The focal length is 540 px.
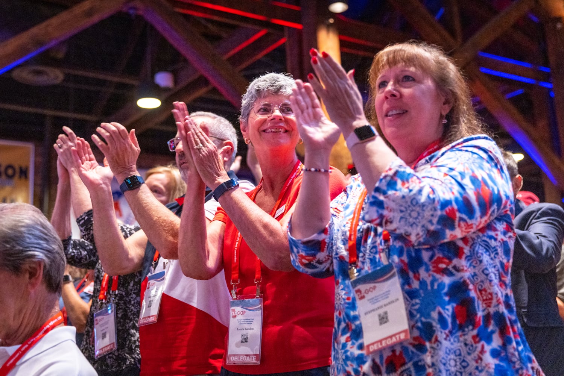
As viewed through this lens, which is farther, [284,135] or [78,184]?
[78,184]

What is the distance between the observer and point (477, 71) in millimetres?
5906

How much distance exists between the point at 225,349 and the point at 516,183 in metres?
1.67

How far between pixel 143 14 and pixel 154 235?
11.4 feet

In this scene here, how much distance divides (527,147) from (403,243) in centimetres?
549

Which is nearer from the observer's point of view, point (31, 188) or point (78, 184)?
point (78, 184)

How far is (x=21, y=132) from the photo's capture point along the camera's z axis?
7918 millimetres

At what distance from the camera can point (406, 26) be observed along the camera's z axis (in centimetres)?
680

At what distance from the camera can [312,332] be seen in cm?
154

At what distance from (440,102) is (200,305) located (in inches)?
44.3

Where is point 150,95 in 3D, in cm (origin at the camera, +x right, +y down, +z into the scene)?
(-139, -97, 564)

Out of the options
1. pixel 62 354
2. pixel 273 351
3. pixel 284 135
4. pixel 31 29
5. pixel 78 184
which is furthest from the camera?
pixel 31 29

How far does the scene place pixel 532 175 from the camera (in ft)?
39.0

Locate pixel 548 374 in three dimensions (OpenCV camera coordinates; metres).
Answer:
(1.15, 0.81, 2.31)

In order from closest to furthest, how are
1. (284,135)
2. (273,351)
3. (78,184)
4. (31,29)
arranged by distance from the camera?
(273,351) → (284,135) → (78,184) → (31,29)

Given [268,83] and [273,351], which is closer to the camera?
[273,351]

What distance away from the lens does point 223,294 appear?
6.59 ft

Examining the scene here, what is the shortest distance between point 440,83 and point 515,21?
17.8ft

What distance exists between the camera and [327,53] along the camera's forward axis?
1.20 meters

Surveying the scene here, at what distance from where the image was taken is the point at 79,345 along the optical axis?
339 cm

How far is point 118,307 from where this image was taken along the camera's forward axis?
2439mm

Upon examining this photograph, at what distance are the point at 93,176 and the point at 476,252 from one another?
1670 mm

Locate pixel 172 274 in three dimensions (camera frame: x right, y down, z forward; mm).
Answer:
(-425, 337, 2078)
